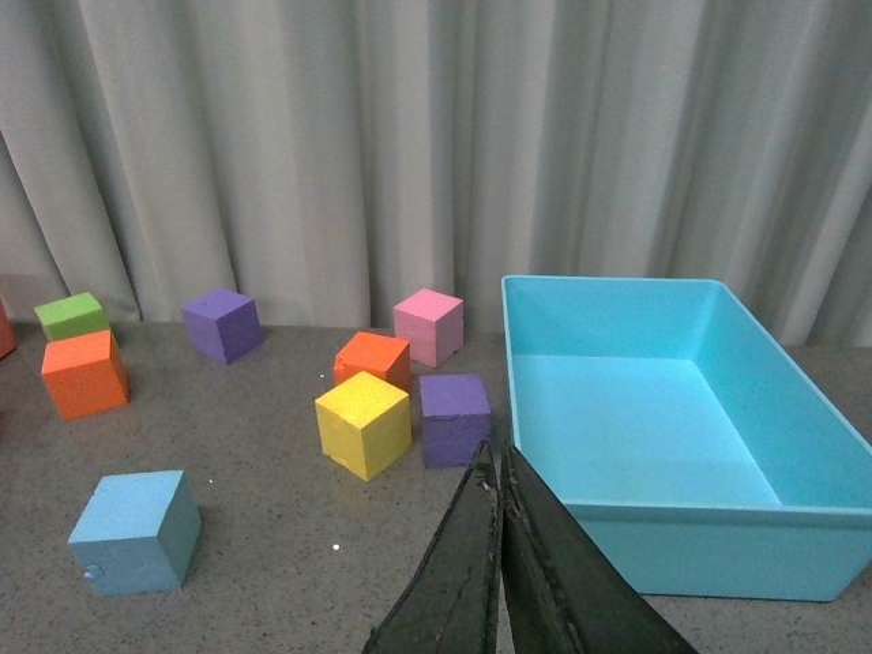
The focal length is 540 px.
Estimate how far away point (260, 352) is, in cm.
66.0
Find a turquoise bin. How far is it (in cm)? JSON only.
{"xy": [671, 423], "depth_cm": 53.3}
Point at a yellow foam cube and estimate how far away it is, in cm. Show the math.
Pixel: (364, 416)
Endpoints: (338, 386), (393, 459)
Span in the image = sqrt((393 - 338)**2 + (459 - 386)**2) = 91 px
Actual span ~ 8.1 cm
Depth = focal length * actual span / span in the image = 540 * 8.1 / 91 = 48.1 cm
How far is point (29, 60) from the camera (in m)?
0.546
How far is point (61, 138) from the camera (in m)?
0.590
